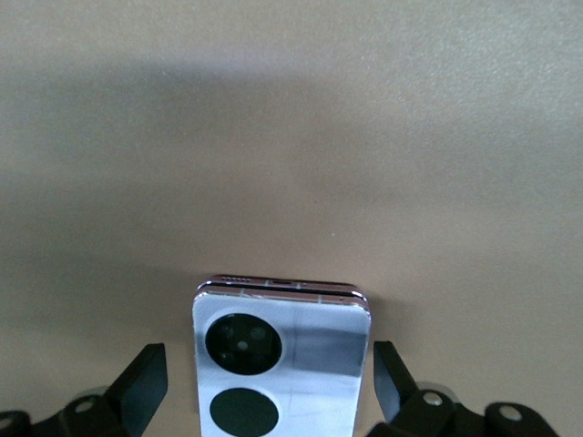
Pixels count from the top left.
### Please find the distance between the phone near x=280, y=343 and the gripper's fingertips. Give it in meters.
Roughly 0.023 m.

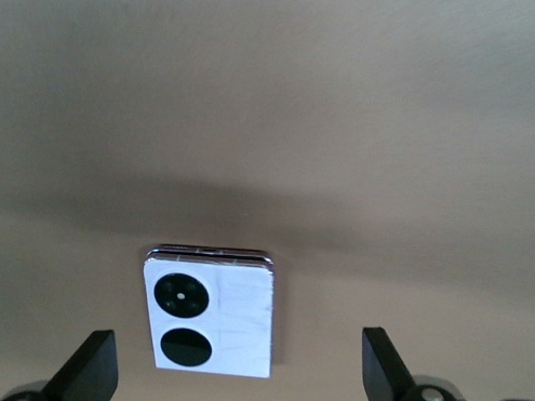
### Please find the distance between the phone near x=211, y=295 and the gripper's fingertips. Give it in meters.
Roughly 0.072 m.

